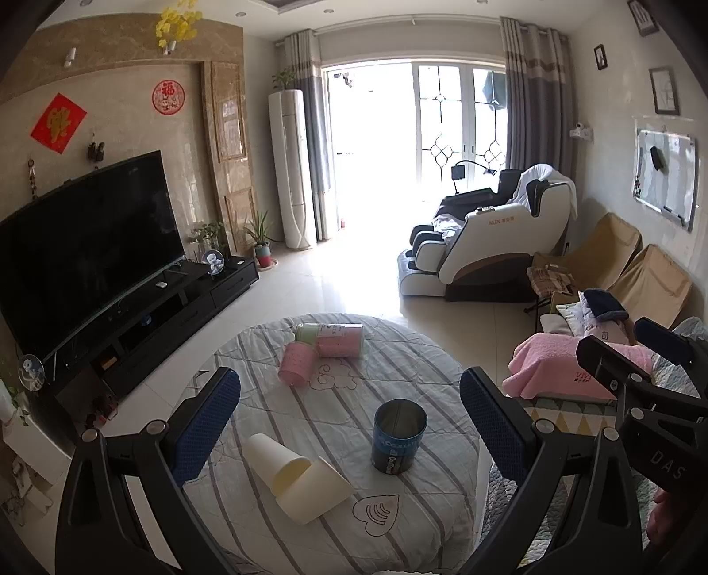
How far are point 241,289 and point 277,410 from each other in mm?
1863

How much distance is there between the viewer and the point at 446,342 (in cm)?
155.1

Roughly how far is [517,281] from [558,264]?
35.5 cm

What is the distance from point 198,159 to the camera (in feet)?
6.02

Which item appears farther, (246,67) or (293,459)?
(246,67)

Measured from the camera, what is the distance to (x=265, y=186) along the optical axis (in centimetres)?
264.6

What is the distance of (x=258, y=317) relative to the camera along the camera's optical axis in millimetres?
1882

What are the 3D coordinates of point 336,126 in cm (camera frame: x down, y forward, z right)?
(-198.1, 286.4, -14.0)

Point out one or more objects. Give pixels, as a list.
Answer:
- counter (421, 521)
- tin (399, 435)

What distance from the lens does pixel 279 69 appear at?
2.22m

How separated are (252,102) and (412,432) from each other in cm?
292.2

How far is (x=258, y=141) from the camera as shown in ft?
7.76

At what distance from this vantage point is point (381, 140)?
2877 millimetres

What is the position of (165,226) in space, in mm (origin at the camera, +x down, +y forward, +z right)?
(-448, 1542, -1260)

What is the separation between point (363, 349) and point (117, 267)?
1665 mm

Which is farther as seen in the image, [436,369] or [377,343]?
[377,343]

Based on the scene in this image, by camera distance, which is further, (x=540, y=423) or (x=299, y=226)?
(x=299, y=226)

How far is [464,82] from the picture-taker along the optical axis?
1.90 meters
